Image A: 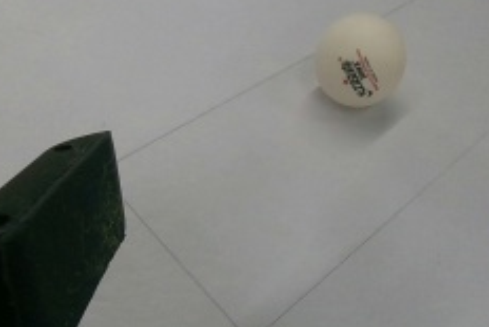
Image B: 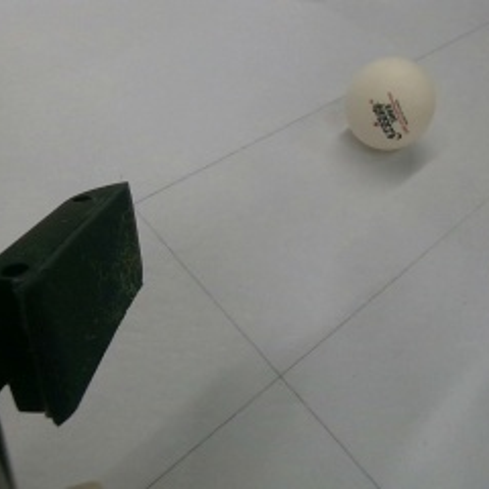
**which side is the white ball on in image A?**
Right.

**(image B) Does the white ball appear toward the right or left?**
Right.

